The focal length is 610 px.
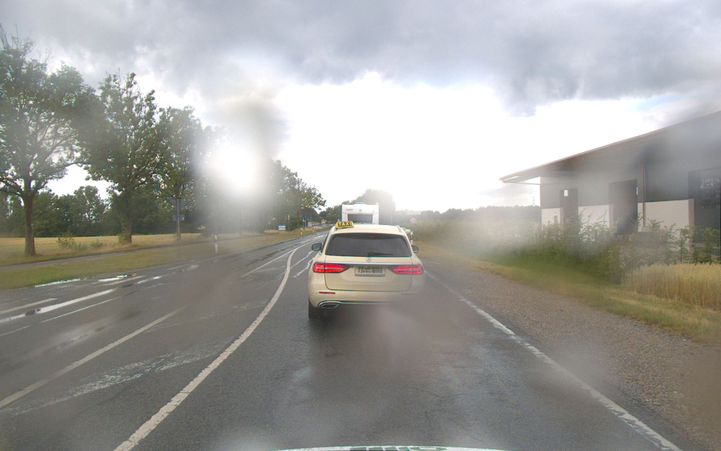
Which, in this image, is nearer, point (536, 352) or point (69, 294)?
point (536, 352)

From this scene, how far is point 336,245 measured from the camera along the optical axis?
8698 mm

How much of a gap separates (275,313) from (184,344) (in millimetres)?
2698

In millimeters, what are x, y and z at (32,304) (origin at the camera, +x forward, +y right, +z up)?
(12593, -6940, -1632)

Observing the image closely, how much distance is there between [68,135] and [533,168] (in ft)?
154

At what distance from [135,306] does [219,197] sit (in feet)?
188

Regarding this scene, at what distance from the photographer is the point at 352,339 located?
8406 mm

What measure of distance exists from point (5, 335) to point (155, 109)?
38.9 m

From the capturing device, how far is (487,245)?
3590 centimetres

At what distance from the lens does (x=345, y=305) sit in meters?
8.53

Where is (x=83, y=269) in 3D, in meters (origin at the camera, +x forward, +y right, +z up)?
(24.44, -11.41, -1.83)

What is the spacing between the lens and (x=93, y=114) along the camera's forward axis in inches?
1230

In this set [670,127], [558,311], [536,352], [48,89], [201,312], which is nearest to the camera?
[536,352]

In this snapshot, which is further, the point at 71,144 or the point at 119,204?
the point at 119,204

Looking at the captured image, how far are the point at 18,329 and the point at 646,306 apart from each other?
10753mm

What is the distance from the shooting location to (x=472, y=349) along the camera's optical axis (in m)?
7.59

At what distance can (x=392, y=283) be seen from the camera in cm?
866

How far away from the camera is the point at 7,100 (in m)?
32.0

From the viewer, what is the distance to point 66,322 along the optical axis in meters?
9.77

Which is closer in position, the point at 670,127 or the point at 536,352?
the point at 536,352

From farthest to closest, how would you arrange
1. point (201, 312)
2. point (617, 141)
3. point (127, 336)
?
point (617, 141) → point (201, 312) → point (127, 336)

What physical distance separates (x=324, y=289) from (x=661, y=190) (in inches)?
1826

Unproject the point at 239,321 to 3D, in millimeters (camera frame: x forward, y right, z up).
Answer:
(9250, -1938, -1449)
